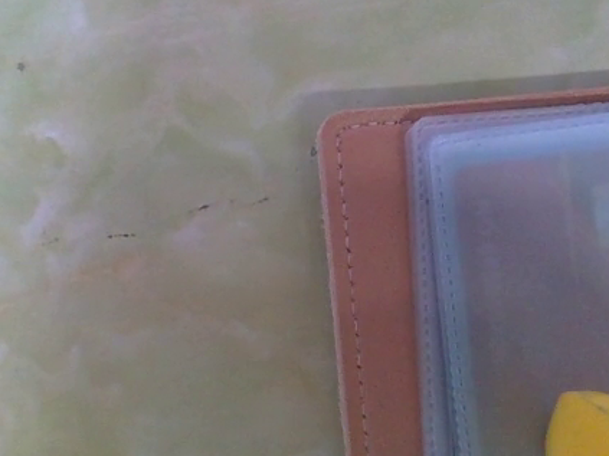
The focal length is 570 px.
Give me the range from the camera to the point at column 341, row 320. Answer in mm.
108

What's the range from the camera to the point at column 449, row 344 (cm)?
10.3

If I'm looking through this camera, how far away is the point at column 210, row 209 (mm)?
109

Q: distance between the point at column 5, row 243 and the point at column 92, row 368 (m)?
0.031

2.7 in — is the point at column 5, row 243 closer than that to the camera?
no

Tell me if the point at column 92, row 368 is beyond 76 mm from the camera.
yes

